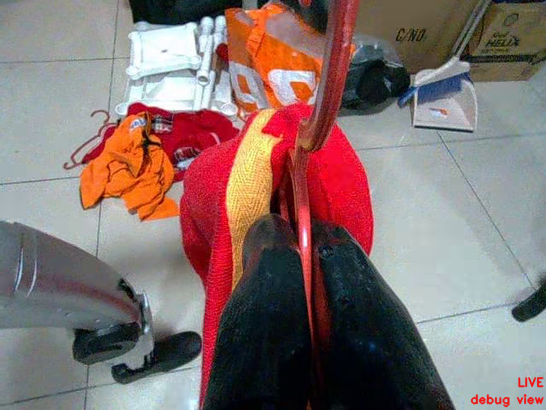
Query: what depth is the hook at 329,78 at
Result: approximately 0.058 meters
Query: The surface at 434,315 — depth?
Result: approximately 0.822 meters
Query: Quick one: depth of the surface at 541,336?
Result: approximately 0.811 meters
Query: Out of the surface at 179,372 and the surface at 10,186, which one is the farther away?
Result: the surface at 10,186
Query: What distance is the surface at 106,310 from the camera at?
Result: approximately 0.415 meters
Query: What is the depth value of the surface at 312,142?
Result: approximately 0.070 meters
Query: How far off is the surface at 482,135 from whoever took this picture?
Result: approximately 1.150 meters
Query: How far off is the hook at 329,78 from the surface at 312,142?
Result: approximately 0.015 meters
